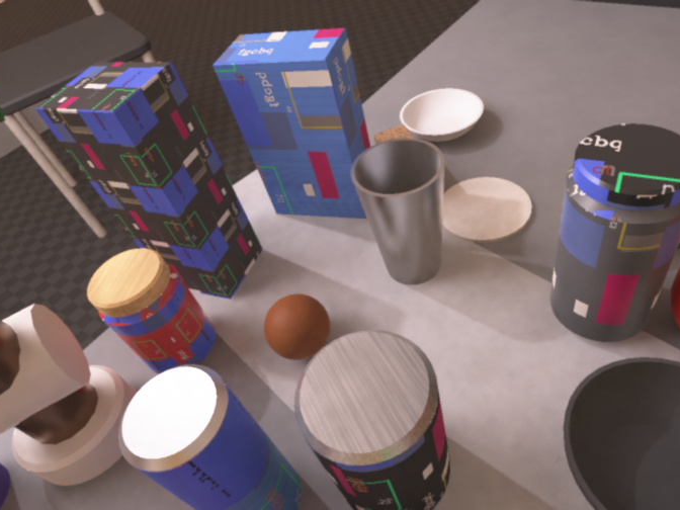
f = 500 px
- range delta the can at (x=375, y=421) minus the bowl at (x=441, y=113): -352 mm
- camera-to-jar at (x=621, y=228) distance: 267 mm
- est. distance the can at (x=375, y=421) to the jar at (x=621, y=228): 171 mm
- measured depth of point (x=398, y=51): 2053 mm
